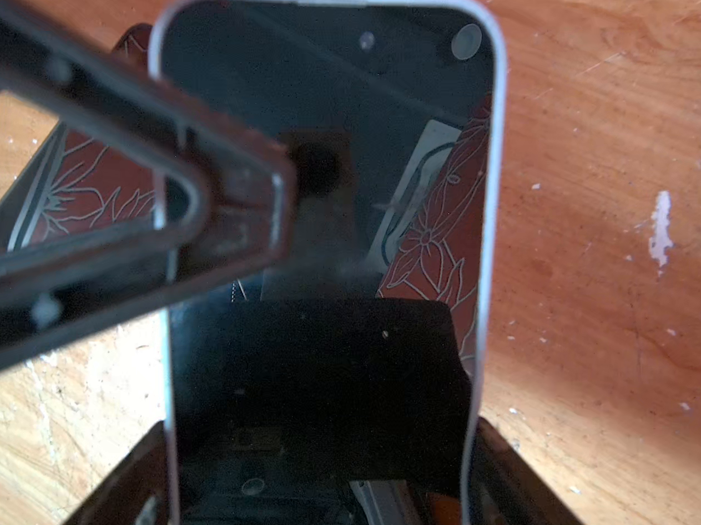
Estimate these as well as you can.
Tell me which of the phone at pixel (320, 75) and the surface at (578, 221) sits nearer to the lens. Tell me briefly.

The phone at pixel (320, 75), I think.

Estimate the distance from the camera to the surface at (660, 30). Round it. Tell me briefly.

6 in or so.

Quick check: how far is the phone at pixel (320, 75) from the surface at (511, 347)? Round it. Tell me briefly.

Looks like 6 in.

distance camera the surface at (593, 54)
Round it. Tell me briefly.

I'd estimate 6 in.

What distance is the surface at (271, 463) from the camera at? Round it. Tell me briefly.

Roughly 4 in from the viewpoint.

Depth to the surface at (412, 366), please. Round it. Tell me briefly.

Approximately 4 in.

